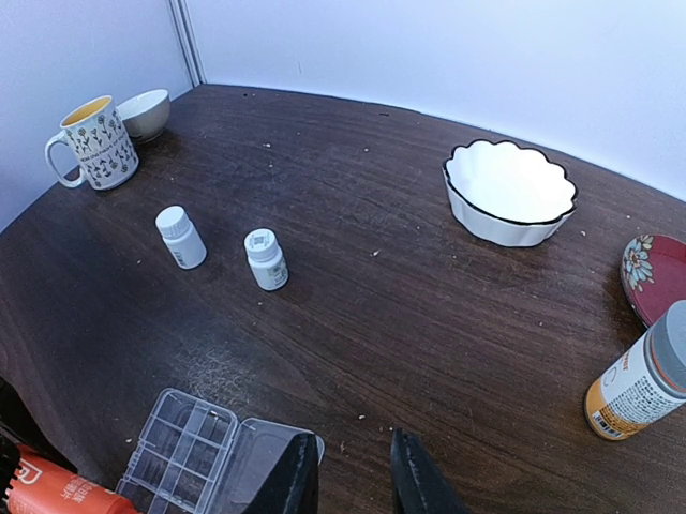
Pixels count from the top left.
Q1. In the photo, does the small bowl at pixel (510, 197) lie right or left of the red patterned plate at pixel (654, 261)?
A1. left

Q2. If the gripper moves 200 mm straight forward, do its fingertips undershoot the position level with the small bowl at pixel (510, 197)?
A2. yes

